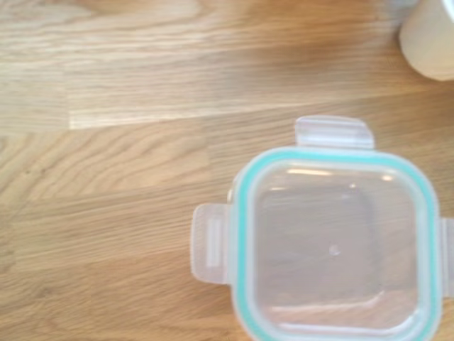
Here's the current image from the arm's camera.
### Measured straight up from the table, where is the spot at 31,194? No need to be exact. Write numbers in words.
Zero centimetres

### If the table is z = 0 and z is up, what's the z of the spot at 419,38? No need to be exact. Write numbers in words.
Three centimetres

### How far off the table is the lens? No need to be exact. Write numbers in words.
Thirty-two centimetres

